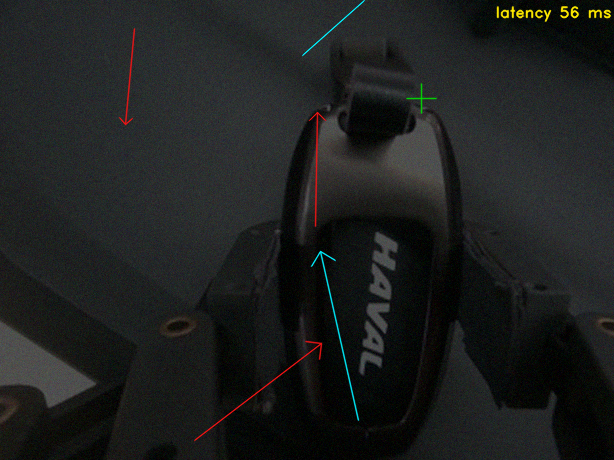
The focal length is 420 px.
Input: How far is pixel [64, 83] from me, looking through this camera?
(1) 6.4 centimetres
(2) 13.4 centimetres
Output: (2) 13.4 centimetres
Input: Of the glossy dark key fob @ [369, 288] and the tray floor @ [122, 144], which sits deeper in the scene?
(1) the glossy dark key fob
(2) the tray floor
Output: (2) the tray floor
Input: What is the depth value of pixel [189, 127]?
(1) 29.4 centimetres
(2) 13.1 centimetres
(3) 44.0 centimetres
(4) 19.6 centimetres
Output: (2) 13.1 centimetres
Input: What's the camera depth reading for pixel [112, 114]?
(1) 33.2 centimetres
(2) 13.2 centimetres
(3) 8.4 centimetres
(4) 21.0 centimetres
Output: (2) 13.2 centimetres
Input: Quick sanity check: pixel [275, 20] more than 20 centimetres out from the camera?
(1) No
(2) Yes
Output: (1) No
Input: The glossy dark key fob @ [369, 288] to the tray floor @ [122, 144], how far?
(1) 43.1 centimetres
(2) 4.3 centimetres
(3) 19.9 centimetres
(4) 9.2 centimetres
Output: (4) 9.2 centimetres
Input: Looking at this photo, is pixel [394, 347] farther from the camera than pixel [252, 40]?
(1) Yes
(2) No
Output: (2) No
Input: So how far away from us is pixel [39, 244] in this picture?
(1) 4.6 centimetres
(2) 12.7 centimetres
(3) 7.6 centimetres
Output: (2) 12.7 centimetres
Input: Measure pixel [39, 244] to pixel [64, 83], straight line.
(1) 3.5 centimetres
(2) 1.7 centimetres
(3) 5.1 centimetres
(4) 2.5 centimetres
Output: (3) 5.1 centimetres
